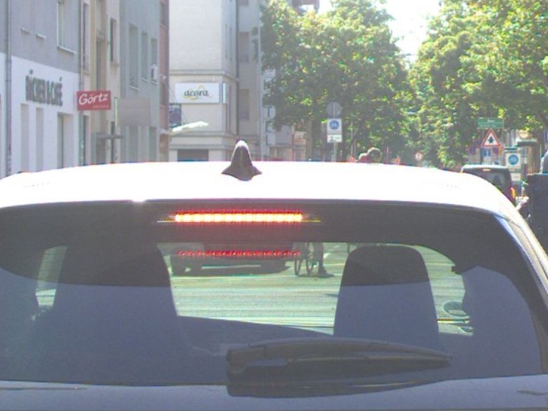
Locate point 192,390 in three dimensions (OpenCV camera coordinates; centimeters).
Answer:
(-15, 33, 463)

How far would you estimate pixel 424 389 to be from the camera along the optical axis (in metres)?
4.74

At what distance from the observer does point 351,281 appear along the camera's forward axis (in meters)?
4.88

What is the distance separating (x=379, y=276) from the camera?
498cm

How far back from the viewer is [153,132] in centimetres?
7721

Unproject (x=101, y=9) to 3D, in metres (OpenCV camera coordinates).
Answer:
(-4.18, -4.75, 63.13)

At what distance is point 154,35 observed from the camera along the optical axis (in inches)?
3041

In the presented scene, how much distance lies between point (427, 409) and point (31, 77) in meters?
47.8

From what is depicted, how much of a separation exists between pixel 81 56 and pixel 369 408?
55.5 meters

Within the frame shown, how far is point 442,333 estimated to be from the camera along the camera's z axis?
16.1 feet

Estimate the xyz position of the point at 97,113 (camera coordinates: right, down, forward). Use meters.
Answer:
(-4.27, -2.22, 62.77)

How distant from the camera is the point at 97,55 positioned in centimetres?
6240

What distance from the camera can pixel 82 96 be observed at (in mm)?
60275

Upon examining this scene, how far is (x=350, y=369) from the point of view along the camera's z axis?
15.3 ft
